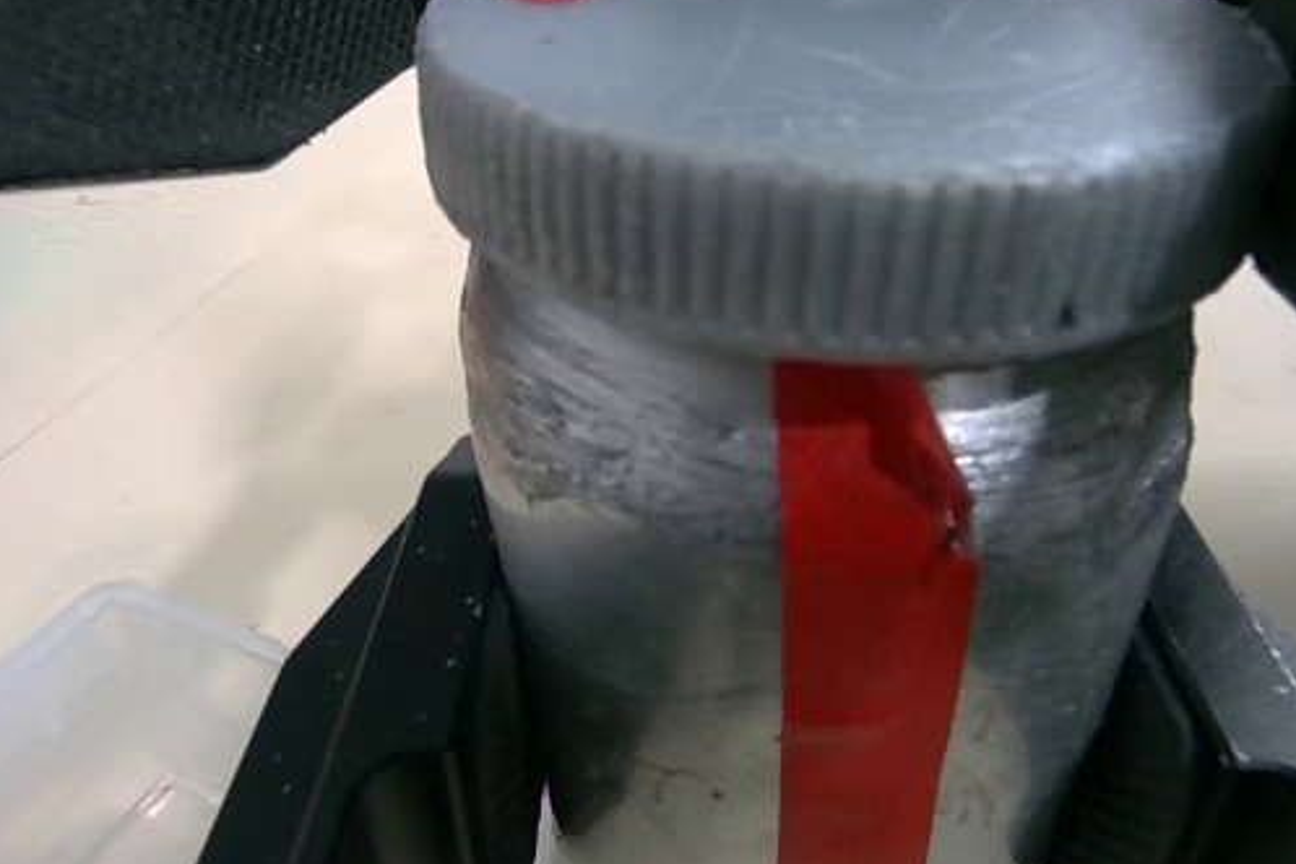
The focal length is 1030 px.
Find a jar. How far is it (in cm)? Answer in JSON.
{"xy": [831, 612], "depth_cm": 5.5}
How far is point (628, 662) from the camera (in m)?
0.060
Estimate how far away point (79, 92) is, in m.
0.063
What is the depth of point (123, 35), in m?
0.064
